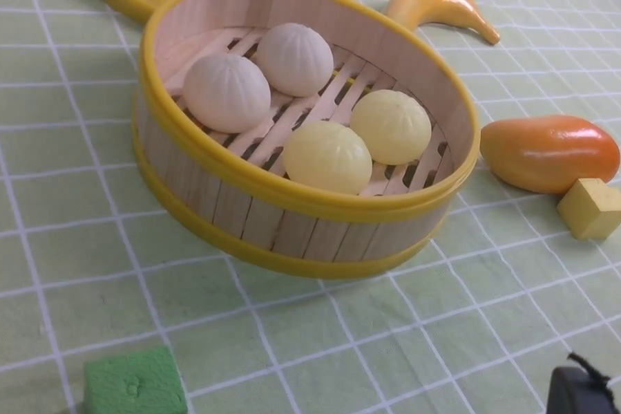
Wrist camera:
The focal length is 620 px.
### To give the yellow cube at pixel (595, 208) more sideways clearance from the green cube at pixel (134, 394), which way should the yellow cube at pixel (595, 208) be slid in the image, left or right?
right

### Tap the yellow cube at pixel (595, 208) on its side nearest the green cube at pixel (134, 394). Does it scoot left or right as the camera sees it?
right

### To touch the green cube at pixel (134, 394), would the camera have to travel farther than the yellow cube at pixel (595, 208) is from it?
no

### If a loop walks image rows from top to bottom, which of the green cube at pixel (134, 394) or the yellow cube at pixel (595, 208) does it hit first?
the yellow cube

